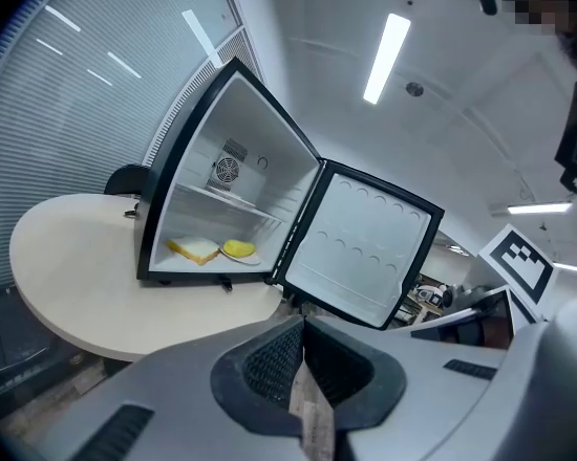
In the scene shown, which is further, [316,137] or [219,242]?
[316,137]

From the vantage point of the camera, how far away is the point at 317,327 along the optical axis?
86mm

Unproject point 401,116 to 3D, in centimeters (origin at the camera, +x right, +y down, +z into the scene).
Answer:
(198.0, -209.0, 210.5)

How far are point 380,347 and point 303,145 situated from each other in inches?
18.88

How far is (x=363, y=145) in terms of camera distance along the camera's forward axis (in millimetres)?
2664

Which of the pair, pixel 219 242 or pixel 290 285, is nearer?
pixel 290 285

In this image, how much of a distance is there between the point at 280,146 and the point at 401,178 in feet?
10.109

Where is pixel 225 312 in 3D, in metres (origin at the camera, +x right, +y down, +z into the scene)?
(-0.143, 0.181, 0.317)

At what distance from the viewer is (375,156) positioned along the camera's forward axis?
264.5 centimetres

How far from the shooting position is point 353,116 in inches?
98.96

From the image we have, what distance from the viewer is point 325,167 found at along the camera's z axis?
495 millimetres

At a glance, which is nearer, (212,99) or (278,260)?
(212,99)

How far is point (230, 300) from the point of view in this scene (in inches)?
14.54

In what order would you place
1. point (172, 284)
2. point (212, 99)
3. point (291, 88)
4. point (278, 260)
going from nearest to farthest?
point (212, 99), point (172, 284), point (278, 260), point (291, 88)

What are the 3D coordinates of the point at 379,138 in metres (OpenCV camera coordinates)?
(1.676, -1.757, 2.485)

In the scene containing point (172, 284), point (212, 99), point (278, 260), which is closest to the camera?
point (212, 99)

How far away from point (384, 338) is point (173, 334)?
0.300m

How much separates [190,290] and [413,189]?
3539 millimetres

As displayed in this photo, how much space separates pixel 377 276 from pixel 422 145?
127.88 inches

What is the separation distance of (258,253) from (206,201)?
0.842 ft

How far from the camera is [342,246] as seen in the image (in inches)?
18.29

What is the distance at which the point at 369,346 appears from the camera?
0.191ft

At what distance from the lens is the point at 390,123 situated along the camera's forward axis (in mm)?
2254
